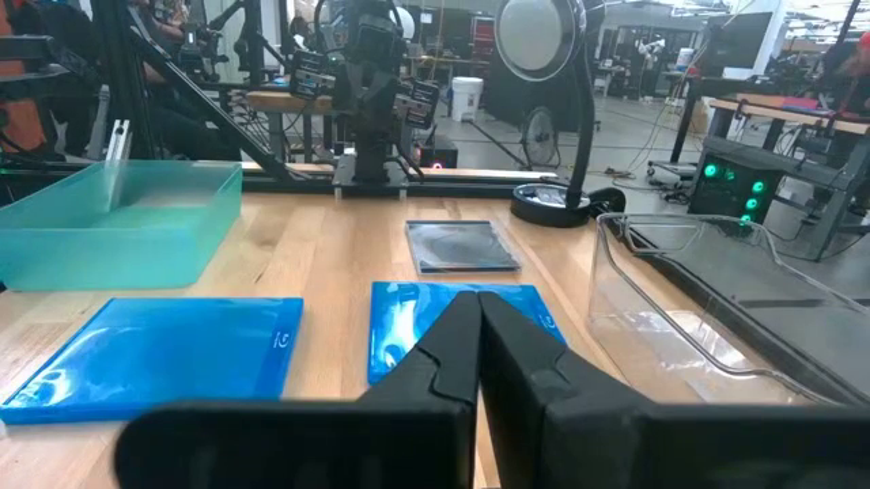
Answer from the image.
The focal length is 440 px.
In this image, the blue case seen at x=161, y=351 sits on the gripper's left.
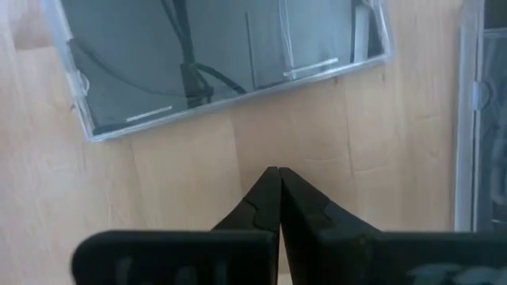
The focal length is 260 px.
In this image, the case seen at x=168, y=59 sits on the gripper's left.
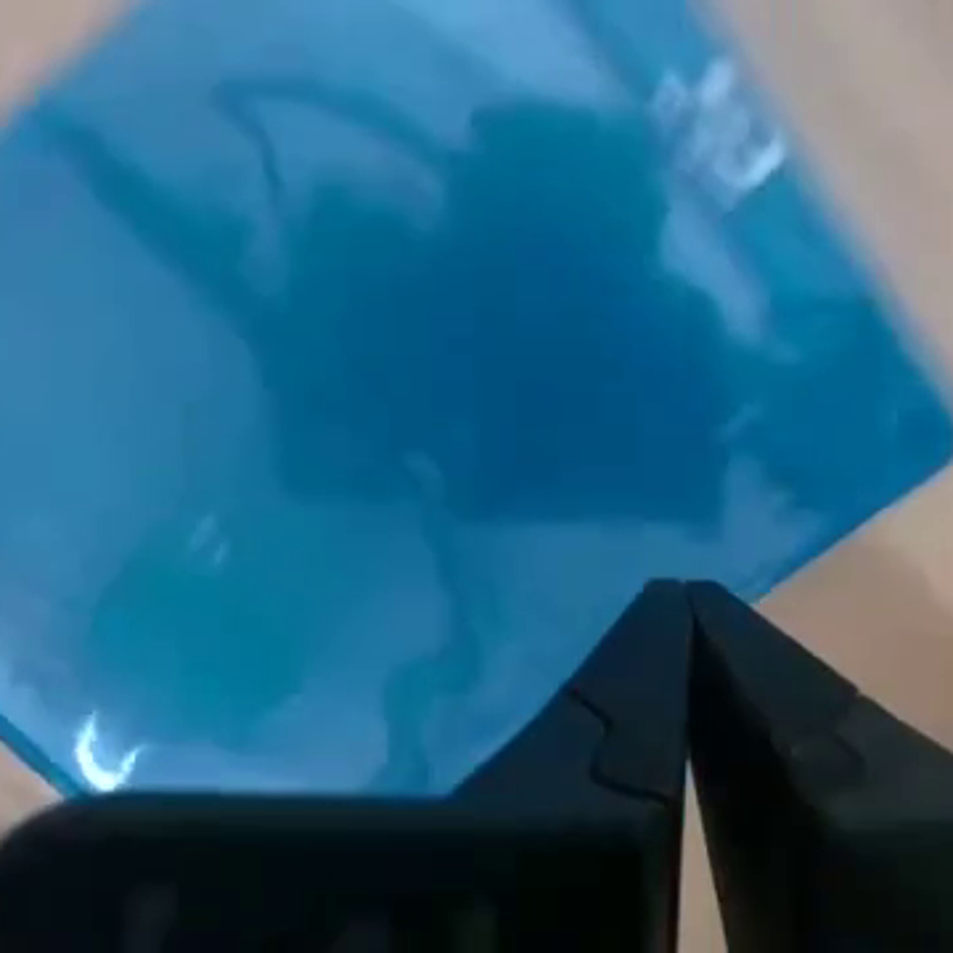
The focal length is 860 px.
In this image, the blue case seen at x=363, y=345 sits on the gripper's left.
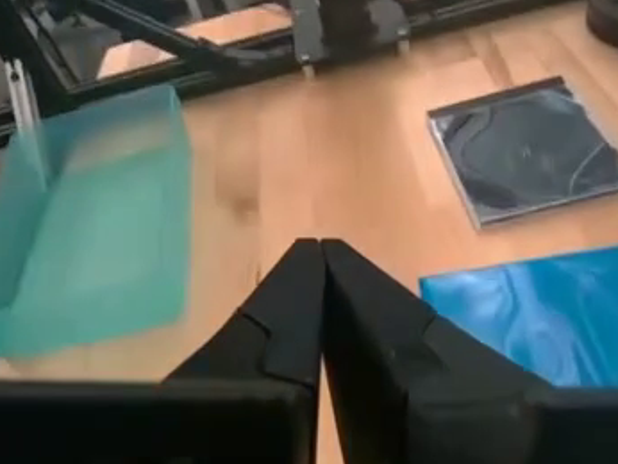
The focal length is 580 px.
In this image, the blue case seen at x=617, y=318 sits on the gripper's right.
